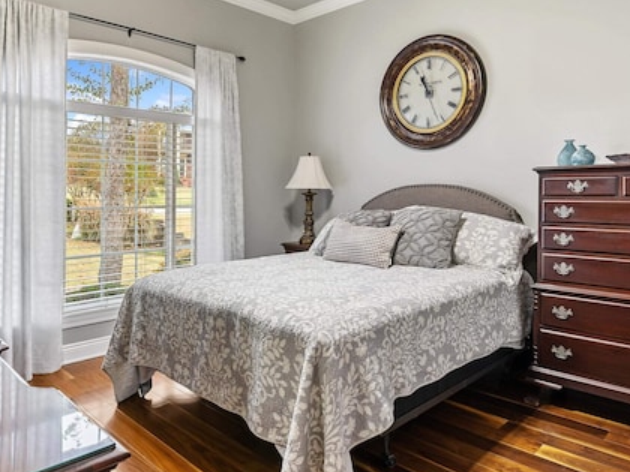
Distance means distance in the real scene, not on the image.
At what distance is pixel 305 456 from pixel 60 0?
333 cm

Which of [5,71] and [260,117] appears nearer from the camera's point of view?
[5,71]

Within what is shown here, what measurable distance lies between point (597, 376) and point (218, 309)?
2.04 meters

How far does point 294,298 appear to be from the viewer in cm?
217

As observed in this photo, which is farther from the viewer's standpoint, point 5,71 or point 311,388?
point 5,71

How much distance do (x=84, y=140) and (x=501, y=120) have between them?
306 centimetres

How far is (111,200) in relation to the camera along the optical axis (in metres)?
3.72

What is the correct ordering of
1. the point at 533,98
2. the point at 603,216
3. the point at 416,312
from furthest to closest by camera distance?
the point at 533,98 → the point at 603,216 → the point at 416,312

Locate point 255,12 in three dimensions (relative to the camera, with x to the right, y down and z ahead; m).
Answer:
(-0.56, -2.12, 4.49)

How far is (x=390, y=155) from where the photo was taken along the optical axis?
13.7ft

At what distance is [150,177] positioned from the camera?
3.93 meters

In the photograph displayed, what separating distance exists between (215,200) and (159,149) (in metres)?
0.62

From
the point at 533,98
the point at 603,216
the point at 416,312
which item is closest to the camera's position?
the point at 416,312

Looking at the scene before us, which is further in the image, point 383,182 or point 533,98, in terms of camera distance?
point 383,182

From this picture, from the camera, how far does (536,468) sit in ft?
7.38

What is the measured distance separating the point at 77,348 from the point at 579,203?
3.44 metres

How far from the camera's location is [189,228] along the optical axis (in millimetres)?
4158

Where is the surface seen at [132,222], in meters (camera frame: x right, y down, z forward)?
(-1.46, -0.11, 3.84)

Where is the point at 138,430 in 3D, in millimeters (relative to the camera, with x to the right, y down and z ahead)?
(-905, 994, 2525)

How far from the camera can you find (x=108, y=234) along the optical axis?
372cm

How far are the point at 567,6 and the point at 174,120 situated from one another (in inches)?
119

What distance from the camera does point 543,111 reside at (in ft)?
10.9

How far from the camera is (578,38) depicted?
314 cm
